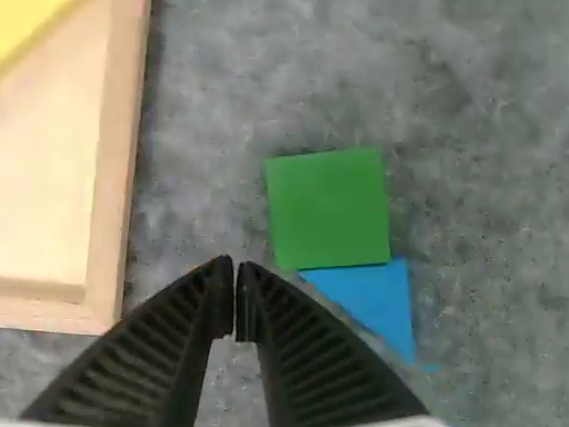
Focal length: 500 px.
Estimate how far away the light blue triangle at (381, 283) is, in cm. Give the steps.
True size ≈ 2.4 cm
Edges: (355, 318), (402, 257)
Size in the image = √((402 - 355)² + (318 - 257)²) = 77 px
Depth = focal length · true size / size in the image = 500 · 2.4 / 77 = 15.6 cm
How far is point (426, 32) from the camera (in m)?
0.164
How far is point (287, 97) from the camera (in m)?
0.164
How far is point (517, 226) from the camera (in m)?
0.170
